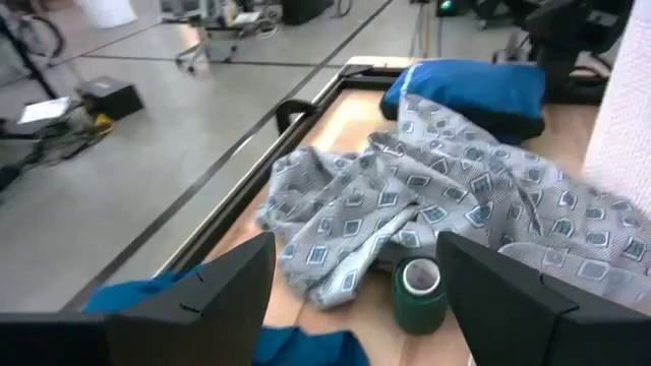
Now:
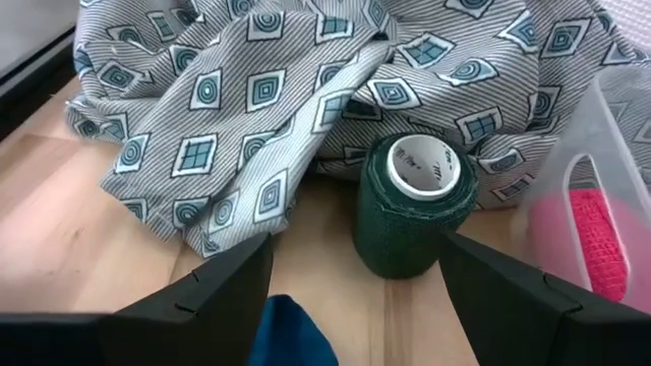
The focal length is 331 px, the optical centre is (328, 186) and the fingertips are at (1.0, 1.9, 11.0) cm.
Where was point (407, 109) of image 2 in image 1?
[415, 248]
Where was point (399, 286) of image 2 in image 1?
[413, 340]
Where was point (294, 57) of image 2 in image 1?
[366, 213]
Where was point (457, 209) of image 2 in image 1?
[432, 301]
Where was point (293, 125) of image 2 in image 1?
[362, 247]
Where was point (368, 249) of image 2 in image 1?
[396, 316]
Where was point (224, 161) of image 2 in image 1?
[330, 259]
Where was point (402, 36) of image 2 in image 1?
[424, 204]
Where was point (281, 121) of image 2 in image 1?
[357, 244]
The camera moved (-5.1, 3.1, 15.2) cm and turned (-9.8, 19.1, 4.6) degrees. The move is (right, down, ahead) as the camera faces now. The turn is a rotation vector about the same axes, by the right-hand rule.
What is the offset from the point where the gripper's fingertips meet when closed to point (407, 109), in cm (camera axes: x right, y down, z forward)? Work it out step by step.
Same point in image 1: (415, 248)
Lens distortion: small
Without the rotation = (415, 248) rotated by (9.8, -19.1, -4.6) degrees = (304, 187)
Shift in x = 304 − 407 = -103 px
Pixels from centre = 304 − 328 = -24 px
Depth = (focal length × move right − pixels from centre × move ahead) ÷ shift = (331 × (-5.1) − (-24) × 15.2) ÷ (-103) = (-1688.1 − (-364.8)) ÷ (-103) = -1323.3 ÷ (-103) = 12.8 cm
Right of the camera = (x − centre x) × depth ÷ focal length = (407 − 328) × 12.8 ÷ 331 = 3.1 cm
Down from the camera = (y − centre y) × depth ÷ focal length = (109 − 186) × 12.8 ÷ 331 = -3.0 cm
Offset = (right, down, depth) − fingertips = (3.1, -3.0, 12.8) − (1.0, 1.9, 11.0) = (2.1, -4.9, 1.8) cm
Is that point where the fingertips would close? no
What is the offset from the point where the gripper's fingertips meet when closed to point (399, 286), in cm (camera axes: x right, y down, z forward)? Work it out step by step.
Same point in image 1: (413, 340)
Lens distortion: small
Without the rotation = (413, 340) rotated by (9.8, -19.1, -4.6) degrees = (308, 269)
Shift in x = 308 − 399 = -91 px
Pixels from centre = 308 − 328 = -20 px
Depth = (focal length × move right − pixels from centre × move ahead) ÷ shift = (331 × (-5.1) − (-20) × 15.2) ÷ (-91) = (-1688.1 − (-304)) ÷ (-91) = -1384.1 ÷ (-91) = 15.2 cm
Right of the camera = (x − centre x) × depth ÷ focal length = (399 − 328) × 15.2 ÷ 331 = 3.3 cm
Down from the camera = (y − centre y) × depth ÷ focal length = (286 − 186) × 15.2 ÷ 331 = 4.6 cm
Offset = (right, down, depth) − fingertips = (3.3, 4.6, 15.2) − (1.0, 1.9, 11.0) = (2.3, 2.7, 4.2) cm
Is that point where the fingertips would close? no
